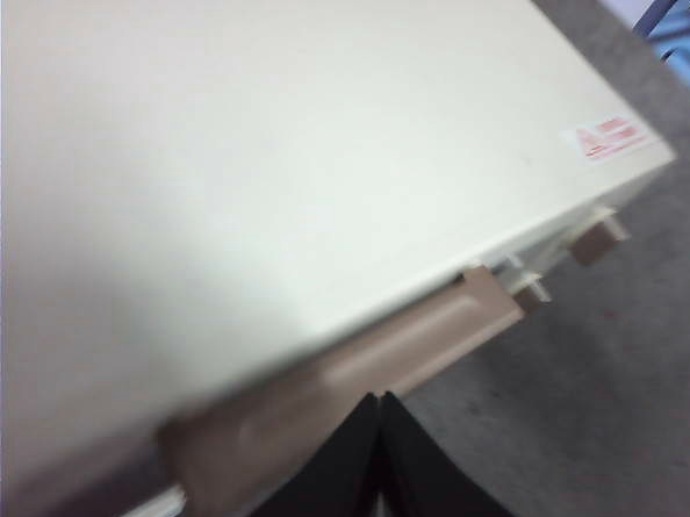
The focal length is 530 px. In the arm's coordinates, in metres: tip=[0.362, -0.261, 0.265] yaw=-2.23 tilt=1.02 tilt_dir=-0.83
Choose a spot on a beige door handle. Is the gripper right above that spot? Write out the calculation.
Beige door handle: pixel (349, 378)
Going straight down, the gripper lands at: (360, 441)
Gap right in the image ≈ 0.000 m
Gap up in the image ≈ 0.026 m
Image right, in the arm's axes = (cos(yaw), sin(yaw)) = (cos(-2.23), sin(-2.23)) = (-0.612, -0.790)
Image up, in the arm's axes = (-sin(yaw), cos(yaw)) = (0.790, -0.612)
Move = gap right × image right + gap up × image up = 0.000 × (-0.612, -0.790) + 0.026 × (0.790, -0.612) = (0.021, -0.016) m
New position = tip + move = (0.362, -0.261) + (0.021, -0.016) = (0.383, -0.277) m
Length of the move = √(0.021² + (-0.016)²) = 0.026 m
Lined up (within 0.02 m)? 0.026 ≥ 0.02, so no
